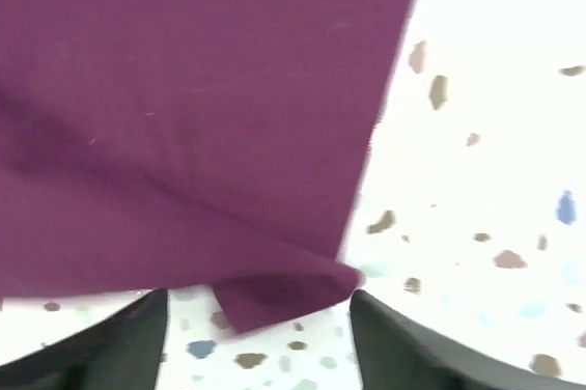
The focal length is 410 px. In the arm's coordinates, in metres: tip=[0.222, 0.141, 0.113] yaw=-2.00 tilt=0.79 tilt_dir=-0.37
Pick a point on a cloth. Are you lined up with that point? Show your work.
Cloth: at (123, 143)
Where the gripper would land, going straight down: (269, 265)
Error right in the picture ≈ -0.087 m
Error up in the picture ≈ 0.072 m
Picture right, in the arm's axes = (cos(yaw), sin(yaw)) = (cos(-2.00), sin(-2.00)) = (-0.416, -0.909)
Picture up, in the arm's axes = (-sin(yaw), cos(yaw)) = (0.909, -0.416)
Move = error right × picture right + error up × picture up = -0.087 × (-0.416, -0.909) + 0.072 × (0.909, -0.416) = (0.102, 0.049) m
Target = tip + move = (0.222, 0.141) + (0.102, 0.049) = (0.324, 0.190) m
Length of the move = √(0.102² + 0.049²) = 0.113 m
Lined up (within 0.02 m)? 0.113 ≥ 0.02, so no
